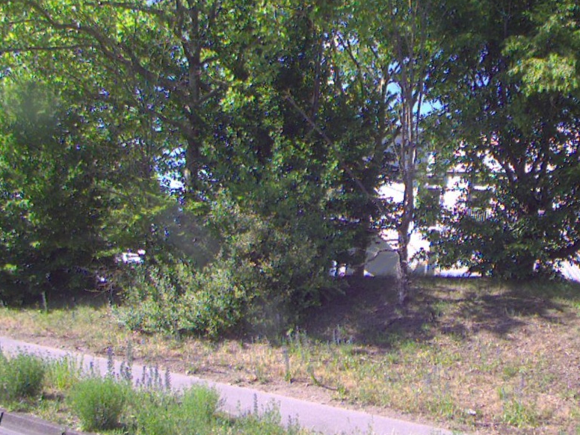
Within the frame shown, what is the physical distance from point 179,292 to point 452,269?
20.2 feet

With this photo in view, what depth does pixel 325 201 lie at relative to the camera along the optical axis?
51.1ft

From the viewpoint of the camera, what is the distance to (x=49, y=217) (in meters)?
16.9

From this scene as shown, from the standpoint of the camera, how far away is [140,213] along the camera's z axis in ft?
48.5

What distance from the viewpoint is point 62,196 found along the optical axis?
1649 centimetres

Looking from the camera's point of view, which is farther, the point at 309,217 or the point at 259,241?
the point at 309,217

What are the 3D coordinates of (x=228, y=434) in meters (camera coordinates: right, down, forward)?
(-0.62, 2.09, 7.30)

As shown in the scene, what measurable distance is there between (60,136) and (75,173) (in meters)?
2.57

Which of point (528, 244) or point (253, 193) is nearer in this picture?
point (528, 244)

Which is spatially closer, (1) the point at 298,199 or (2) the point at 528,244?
(2) the point at 528,244

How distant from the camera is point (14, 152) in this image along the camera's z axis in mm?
16843

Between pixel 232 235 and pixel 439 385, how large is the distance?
5532mm

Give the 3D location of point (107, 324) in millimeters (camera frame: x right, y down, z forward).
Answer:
(-3669, 2095, 15121)

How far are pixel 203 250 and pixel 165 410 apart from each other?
8.32 meters

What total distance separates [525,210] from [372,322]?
5258 millimetres

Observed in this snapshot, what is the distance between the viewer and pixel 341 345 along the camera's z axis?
12.7 m

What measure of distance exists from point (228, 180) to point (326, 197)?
8.50 feet

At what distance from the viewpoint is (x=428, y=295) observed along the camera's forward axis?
14745mm

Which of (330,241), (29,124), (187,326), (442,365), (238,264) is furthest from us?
(29,124)

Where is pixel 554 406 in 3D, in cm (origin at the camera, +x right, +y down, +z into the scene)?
(366, 250, 975)

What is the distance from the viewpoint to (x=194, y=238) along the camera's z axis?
1447cm

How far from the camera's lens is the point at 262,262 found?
580 inches

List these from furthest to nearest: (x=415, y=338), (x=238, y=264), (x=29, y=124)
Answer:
(x=29, y=124) > (x=238, y=264) > (x=415, y=338)
